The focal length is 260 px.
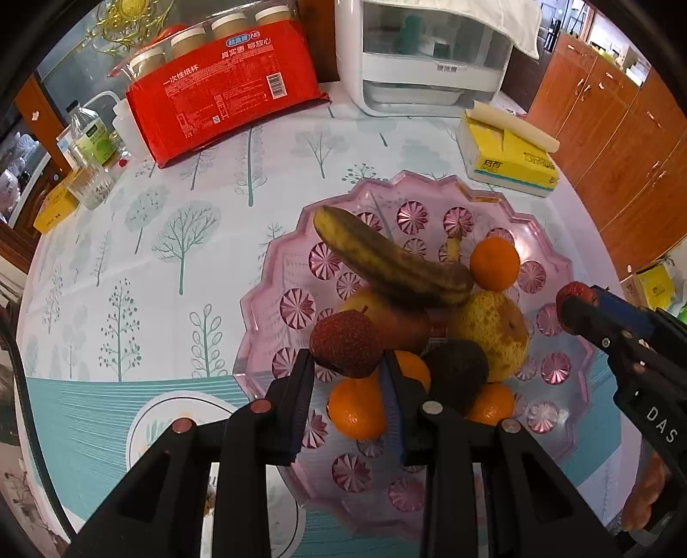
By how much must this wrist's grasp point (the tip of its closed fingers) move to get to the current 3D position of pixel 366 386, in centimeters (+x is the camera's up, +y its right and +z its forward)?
(-2.3, 1.5, 2.2)

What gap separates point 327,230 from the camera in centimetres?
15.6

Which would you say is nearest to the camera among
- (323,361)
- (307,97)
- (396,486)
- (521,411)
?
(323,361)

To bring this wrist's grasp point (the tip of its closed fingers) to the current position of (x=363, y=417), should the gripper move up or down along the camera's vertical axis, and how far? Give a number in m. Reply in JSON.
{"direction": "down", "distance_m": 0.041}

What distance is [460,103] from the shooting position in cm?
32.4

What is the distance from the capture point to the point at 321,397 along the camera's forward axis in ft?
0.57

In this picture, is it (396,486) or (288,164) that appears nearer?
(396,486)

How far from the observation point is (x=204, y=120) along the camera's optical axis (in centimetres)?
28.0

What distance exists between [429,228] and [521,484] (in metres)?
0.21

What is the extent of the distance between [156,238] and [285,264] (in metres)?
0.22

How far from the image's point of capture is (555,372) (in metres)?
0.16

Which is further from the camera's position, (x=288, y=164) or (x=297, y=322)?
(x=288, y=164)

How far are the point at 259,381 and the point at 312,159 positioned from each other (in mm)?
271

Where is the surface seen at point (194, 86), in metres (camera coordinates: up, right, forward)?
(0.281, -0.203, 0.237)

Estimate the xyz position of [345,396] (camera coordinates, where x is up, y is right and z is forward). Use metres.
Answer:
(-0.065, 0.002, 0.153)

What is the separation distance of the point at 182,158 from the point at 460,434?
0.46 meters

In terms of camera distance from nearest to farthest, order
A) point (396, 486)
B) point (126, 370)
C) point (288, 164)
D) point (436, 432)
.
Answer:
point (436, 432), point (396, 486), point (126, 370), point (288, 164)

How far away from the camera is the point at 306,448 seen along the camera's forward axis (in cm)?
14.1

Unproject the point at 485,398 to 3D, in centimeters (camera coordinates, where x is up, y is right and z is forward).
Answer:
(-7.5, 10.0, 15.4)

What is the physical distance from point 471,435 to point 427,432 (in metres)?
0.01

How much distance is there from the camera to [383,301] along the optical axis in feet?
0.53

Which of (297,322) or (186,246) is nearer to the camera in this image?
(297,322)

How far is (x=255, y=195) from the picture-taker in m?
0.28

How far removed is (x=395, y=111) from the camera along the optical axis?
333 millimetres

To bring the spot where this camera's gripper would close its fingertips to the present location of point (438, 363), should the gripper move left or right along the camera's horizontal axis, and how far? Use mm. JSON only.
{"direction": "right", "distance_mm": 57}

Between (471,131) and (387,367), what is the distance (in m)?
0.32

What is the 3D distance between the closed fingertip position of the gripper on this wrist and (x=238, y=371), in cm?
6.3
